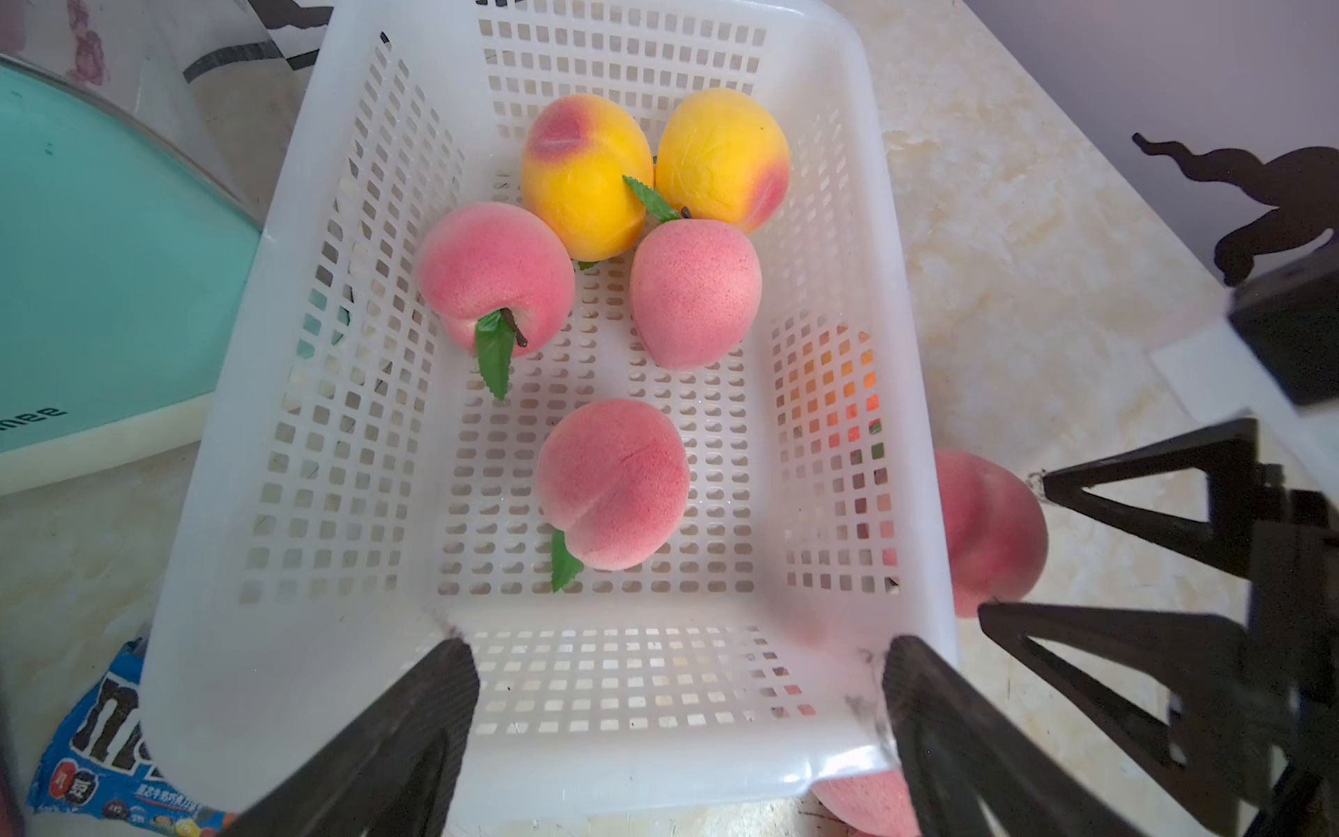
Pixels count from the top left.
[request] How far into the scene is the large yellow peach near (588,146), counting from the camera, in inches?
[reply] Roughly 9.5 inches from the viewpoint.
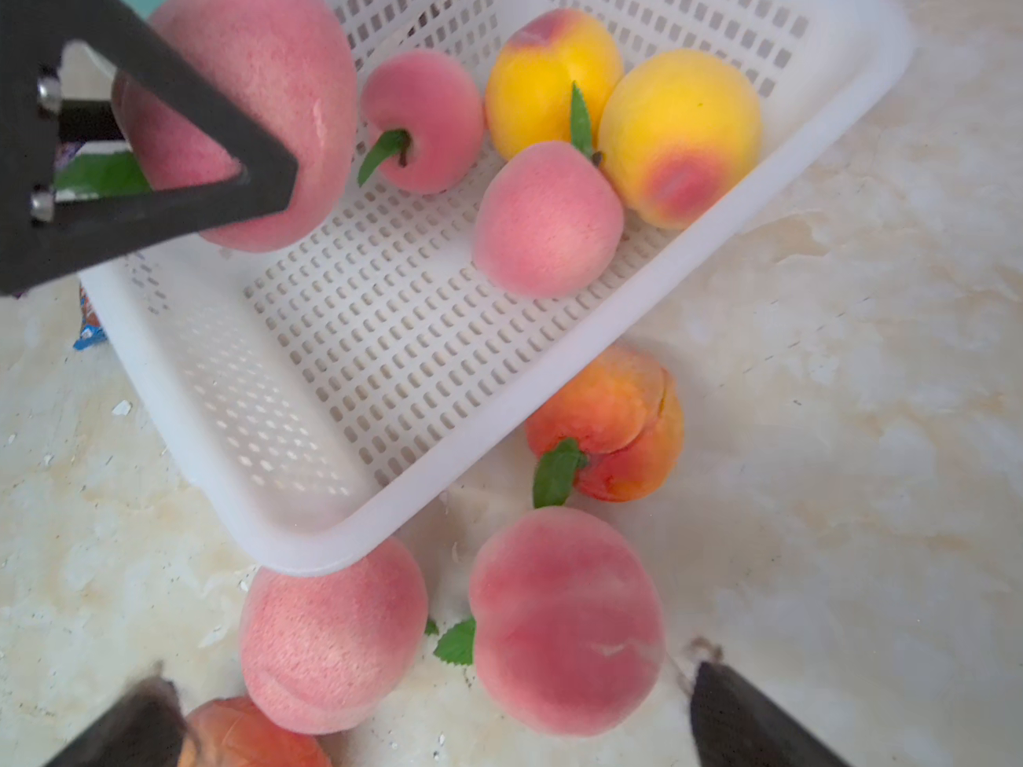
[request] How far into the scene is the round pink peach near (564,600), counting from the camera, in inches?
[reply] Roughly 7.8 inches from the viewpoint.
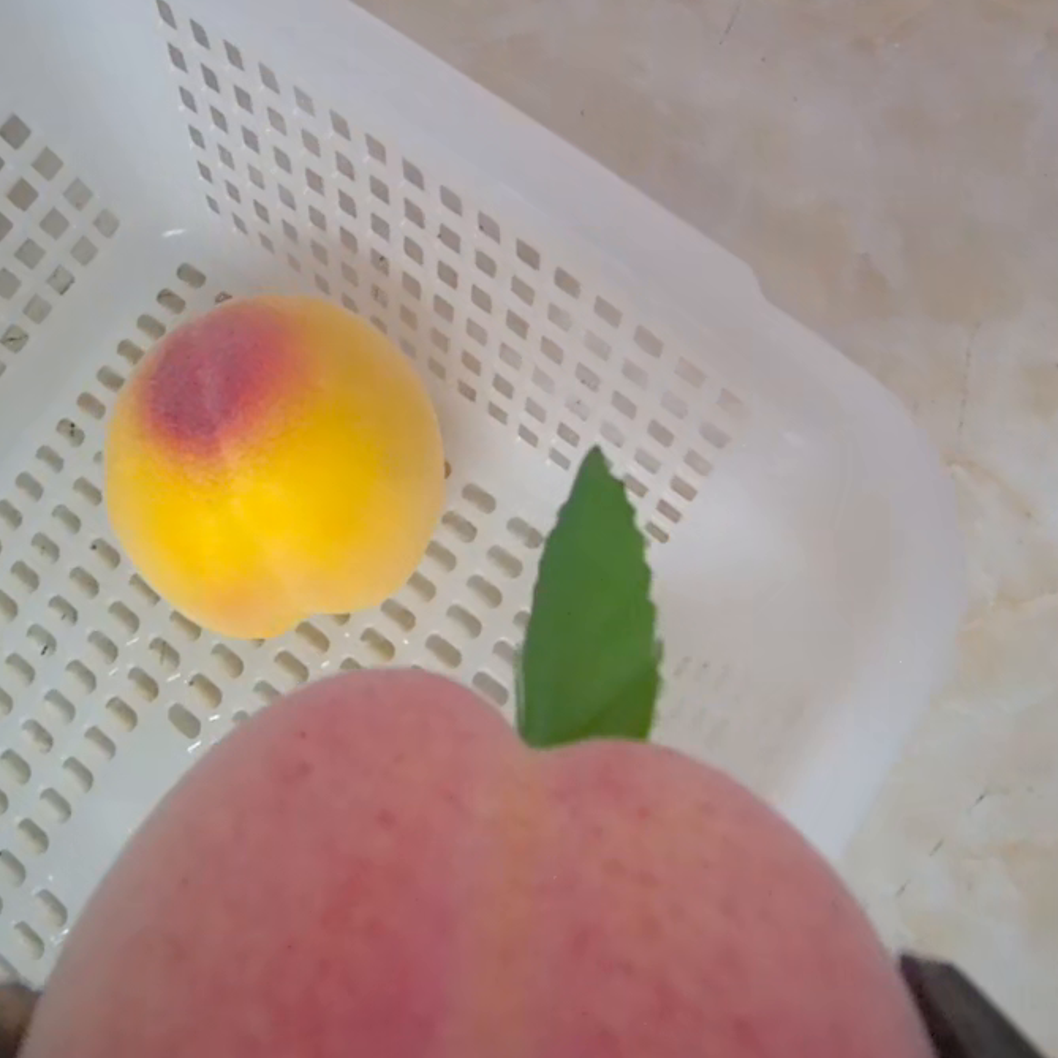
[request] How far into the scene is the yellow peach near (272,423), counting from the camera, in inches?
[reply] Roughly 9.3 inches from the viewpoint.
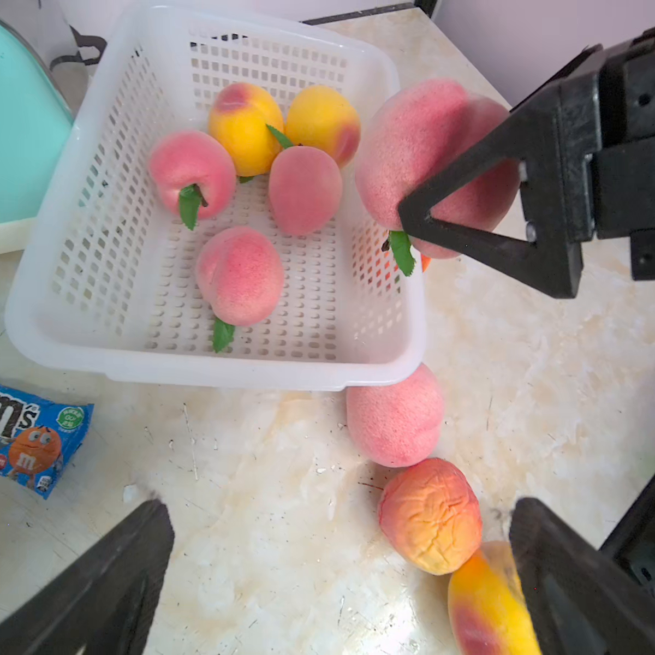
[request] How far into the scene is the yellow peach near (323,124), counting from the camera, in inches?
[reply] Roughly 14.4 inches from the viewpoint.
